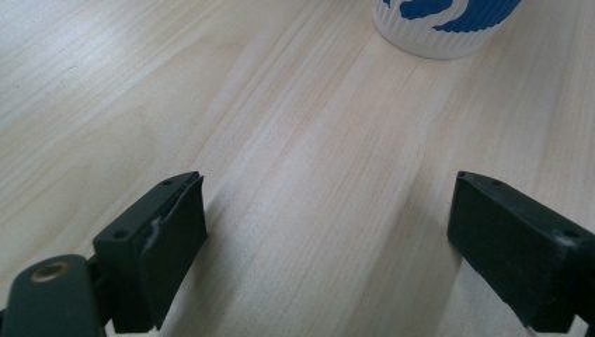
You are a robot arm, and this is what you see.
Please verify whether the lens is less than 40 mm from the point at 380,301. Reply YES or NO.
Answer: NO
Please verify whether the lens is less than 300 mm from the point at 79,94. Reply YES or NO.
Answer: YES
Please verify whether the lens is less than 30 mm from the point at 482,209. Reply YES or NO.
Answer: NO
Please verify whether the lens is less than 40 mm from the point at 187,177. Reply YES or NO.
Answer: NO
Please verify whether the lens is less than 300 mm from the point at 505,111. Reply YES or NO.
Answer: YES
Please verify whether the lens is less than 140 mm from the point at 195,278. Reply YES or NO.
Answer: YES
Depth reading at the point at 219,16? Use mm. A rough figure will do. Answer in a sentence.
Answer: From the lens, the point at 219,16 is about 151 mm away.
Estimate, in the real 3D scene, the distance from the point at 195,278 to the point at 79,94. Use mm. A rough figure will do. Answer in a sentence.
Answer: The estimated distance from the point at 79,94 to the point at 195,278 is 95 mm.
